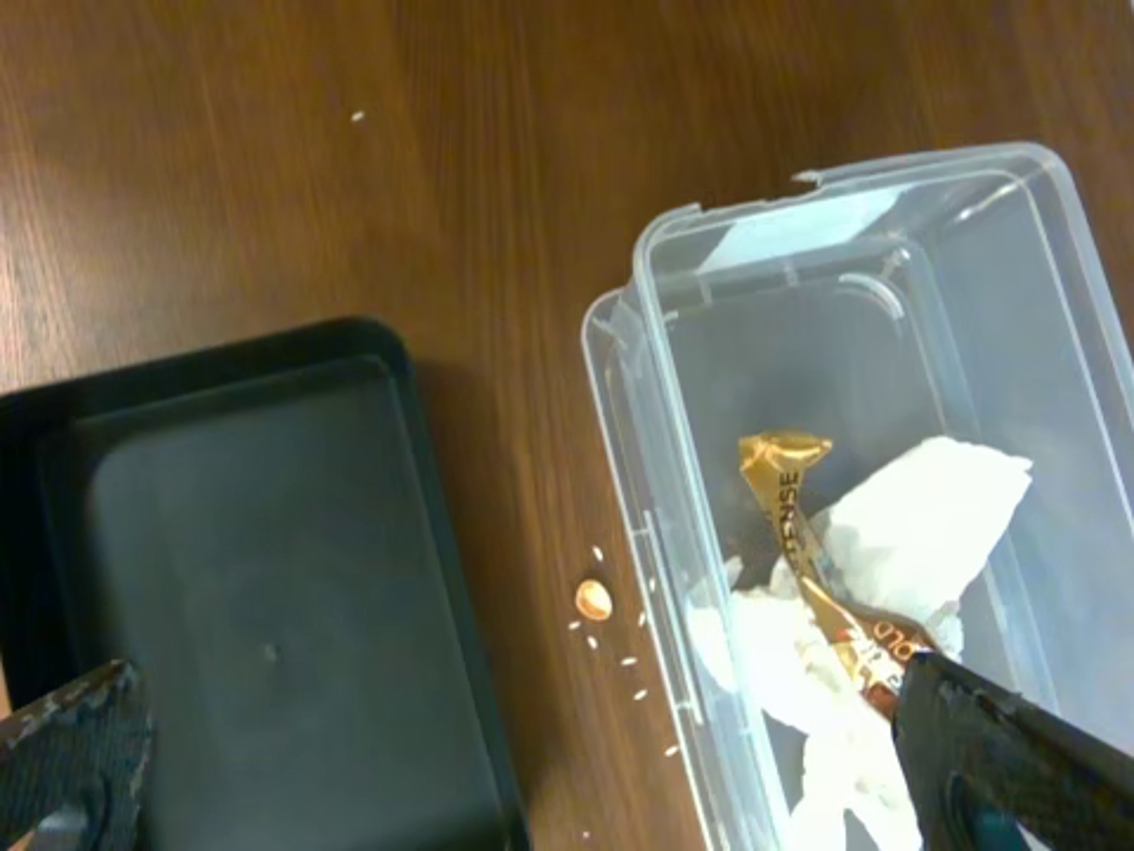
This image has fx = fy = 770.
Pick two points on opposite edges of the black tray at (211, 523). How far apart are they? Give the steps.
Real size ≈ 19.2 cm
Opposite edges: (8, 678), (462, 577)
Size in pixels = sqrt((462 - 8)^2 + (678 - 577)^2) = 465 px
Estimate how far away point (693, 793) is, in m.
0.368
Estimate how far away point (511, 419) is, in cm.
37.9
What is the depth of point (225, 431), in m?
0.359
